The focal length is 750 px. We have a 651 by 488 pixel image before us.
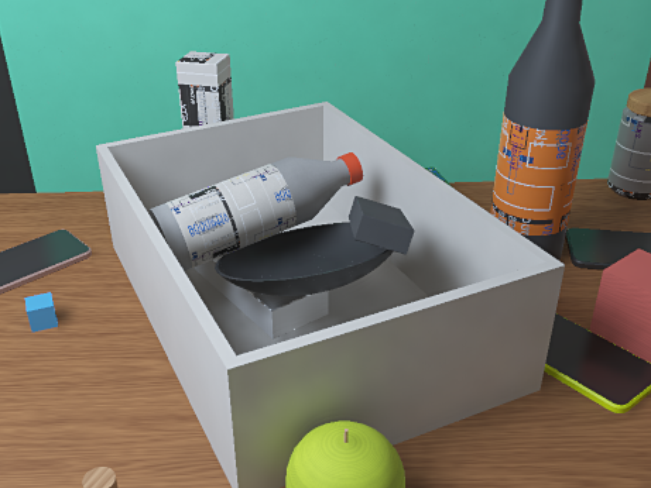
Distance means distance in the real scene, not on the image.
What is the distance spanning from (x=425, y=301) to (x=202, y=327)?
151mm

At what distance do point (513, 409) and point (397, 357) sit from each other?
0.135 meters

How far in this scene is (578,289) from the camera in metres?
0.732

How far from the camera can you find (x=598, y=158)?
119.9 cm

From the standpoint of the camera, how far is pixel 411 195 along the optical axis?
701 mm

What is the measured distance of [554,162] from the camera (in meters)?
0.701

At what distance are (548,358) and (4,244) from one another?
57.5 cm

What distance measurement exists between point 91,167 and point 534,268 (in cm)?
82.2

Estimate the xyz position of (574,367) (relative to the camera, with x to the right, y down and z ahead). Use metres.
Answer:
(0.203, 0.101, 0.622)

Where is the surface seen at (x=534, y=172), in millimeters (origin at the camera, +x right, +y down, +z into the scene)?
(195, -67, 709)

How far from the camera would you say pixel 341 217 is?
849mm

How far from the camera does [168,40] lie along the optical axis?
1068 mm

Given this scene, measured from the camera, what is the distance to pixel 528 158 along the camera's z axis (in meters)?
0.704

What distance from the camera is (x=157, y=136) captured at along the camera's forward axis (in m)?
0.758

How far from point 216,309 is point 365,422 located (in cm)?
22.2

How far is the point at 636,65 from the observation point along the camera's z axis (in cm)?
112.3

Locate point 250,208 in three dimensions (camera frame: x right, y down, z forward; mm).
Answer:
(-66, -32, 658)
